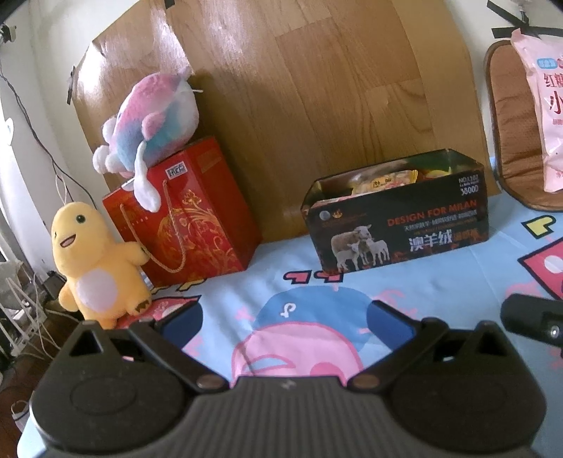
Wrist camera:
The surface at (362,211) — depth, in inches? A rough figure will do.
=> 10 in
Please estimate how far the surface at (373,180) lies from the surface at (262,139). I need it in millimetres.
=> 183 mm
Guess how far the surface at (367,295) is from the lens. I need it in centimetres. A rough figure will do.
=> 24 cm
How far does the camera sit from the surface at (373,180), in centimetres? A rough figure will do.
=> 32 cm
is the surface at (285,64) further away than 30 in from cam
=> no
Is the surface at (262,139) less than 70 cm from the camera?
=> yes
